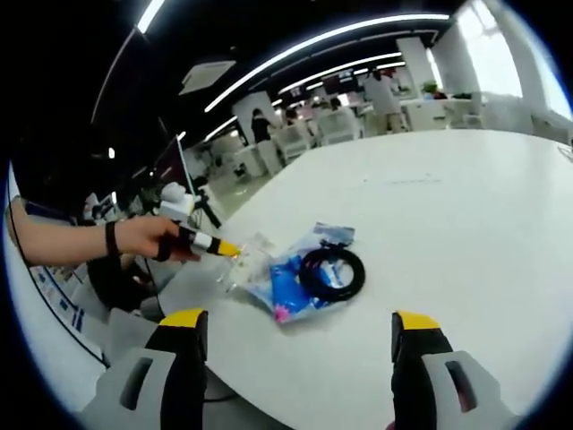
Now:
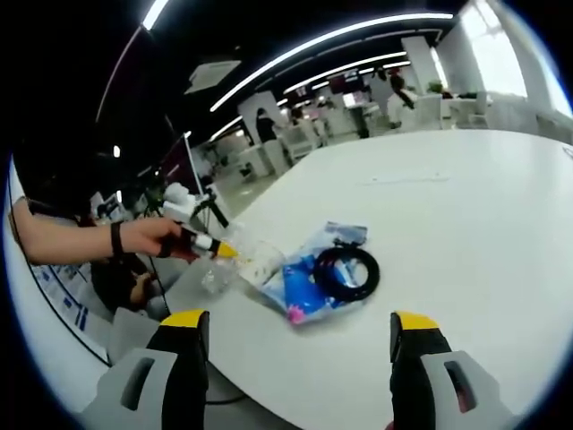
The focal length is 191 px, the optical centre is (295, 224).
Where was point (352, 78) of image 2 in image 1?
[346, 78]
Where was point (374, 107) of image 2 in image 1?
[368, 107]
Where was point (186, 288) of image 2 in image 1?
[179, 289]
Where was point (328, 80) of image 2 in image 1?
[322, 80]
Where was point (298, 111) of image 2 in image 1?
[293, 111]
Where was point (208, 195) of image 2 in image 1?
[200, 197]
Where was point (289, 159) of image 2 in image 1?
[283, 159]
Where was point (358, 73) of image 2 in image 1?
[353, 74]
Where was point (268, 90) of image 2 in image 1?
[263, 91]
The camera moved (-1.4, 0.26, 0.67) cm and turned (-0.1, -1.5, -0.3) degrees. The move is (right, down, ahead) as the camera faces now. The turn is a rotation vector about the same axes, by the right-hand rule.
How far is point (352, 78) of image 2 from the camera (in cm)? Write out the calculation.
In image 1: (346, 78)
Lens distortion: too large to triangulate
Depth by eye ≈ 241.9 cm
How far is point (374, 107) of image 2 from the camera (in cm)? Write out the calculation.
In image 1: (368, 107)
Lens distortion: too large to triangulate
Depth by eye ≈ 250.8 cm
